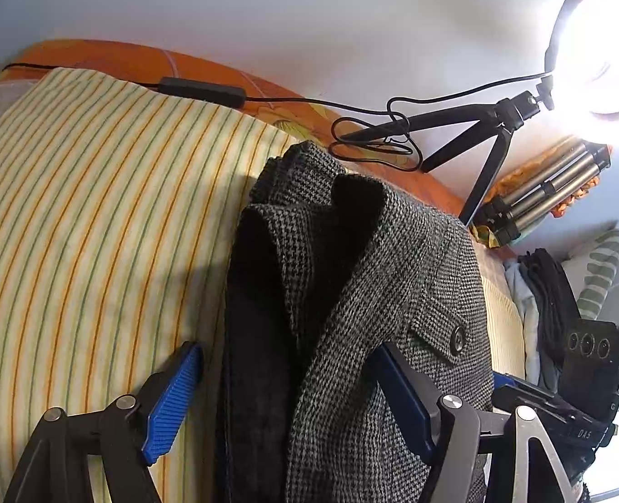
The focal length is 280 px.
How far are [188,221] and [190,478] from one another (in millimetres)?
121

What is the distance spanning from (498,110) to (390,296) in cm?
22.3

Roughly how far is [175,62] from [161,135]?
0.385 feet

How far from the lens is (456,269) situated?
6.23 inches

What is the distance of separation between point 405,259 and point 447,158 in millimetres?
255

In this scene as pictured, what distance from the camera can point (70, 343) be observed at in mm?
77

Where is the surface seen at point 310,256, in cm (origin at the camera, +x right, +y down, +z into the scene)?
(0.0, 0.2, 10.2)

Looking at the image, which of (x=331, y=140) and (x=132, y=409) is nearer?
(x=132, y=409)

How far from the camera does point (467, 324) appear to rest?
0.15 metres

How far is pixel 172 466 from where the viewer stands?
79mm

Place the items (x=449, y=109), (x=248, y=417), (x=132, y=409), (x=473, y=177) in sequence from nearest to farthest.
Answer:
1. (x=132, y=409)
2. (x=248, y=417)
3. (x=449, y=109)
4. (x=473, y=177)

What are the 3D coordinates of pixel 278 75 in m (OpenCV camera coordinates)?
(-0.028, -0.178, 0.241)

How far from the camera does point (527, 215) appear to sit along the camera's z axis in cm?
34.1

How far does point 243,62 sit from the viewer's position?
0.22m

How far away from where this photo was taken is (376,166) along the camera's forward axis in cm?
26.8

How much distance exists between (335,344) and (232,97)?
18.6cm

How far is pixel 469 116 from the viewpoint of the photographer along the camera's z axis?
0.21 metres

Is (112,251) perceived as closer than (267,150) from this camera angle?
Yes

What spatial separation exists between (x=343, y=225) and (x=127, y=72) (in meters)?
0.21

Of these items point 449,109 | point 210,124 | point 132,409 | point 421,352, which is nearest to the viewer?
point 132,409

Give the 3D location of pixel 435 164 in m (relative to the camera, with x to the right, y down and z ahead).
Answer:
(0.167, -0.116, 0.332)

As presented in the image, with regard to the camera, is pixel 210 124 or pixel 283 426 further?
pixel 210 124

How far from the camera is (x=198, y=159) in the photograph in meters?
0.15
